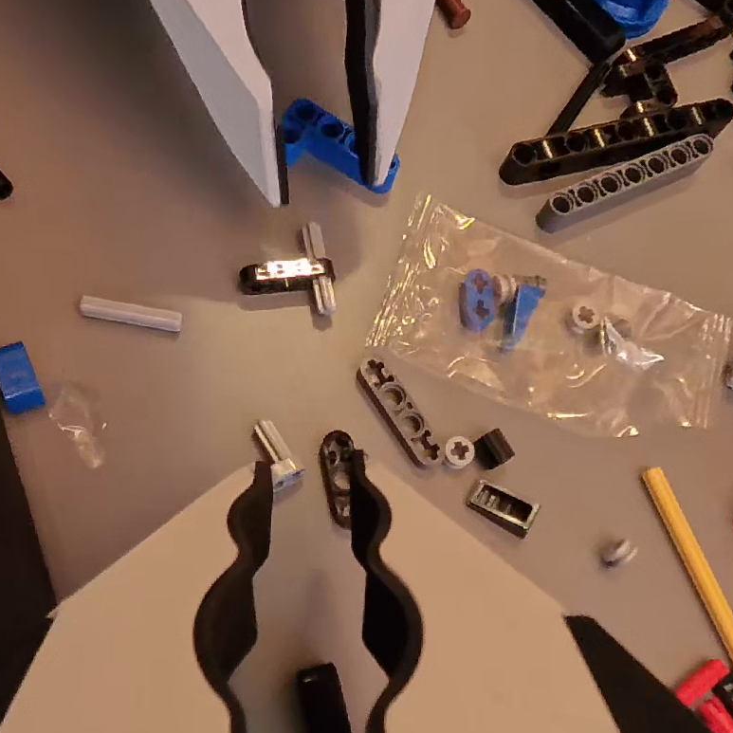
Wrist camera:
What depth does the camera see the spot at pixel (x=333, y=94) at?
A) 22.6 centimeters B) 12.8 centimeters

A) 22.6 centimeters

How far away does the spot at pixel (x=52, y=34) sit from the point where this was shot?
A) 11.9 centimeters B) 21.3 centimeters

B) 21.3 centimeters

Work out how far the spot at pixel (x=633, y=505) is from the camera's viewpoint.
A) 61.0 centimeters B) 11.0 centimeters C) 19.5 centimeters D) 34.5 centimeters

C) 19.5 centimeters

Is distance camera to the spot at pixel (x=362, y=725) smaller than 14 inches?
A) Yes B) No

A) Yes

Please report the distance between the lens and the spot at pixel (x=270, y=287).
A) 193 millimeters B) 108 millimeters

A) 193 millimeters

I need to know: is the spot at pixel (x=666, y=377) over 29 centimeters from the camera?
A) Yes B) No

B) No

